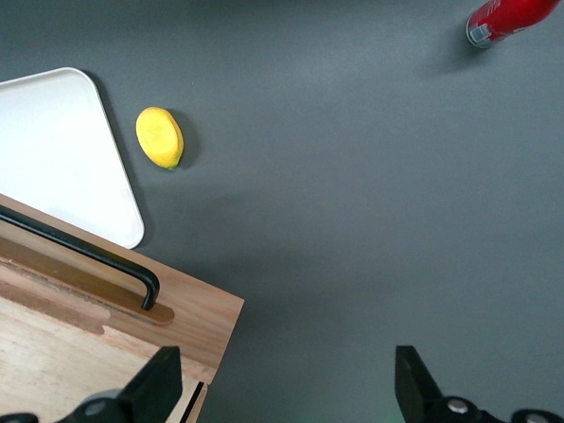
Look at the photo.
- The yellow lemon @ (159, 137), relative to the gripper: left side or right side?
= left
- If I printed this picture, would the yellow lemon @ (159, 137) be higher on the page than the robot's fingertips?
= yes
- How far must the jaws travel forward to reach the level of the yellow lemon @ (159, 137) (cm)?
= 35.7
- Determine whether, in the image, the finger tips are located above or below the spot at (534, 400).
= above
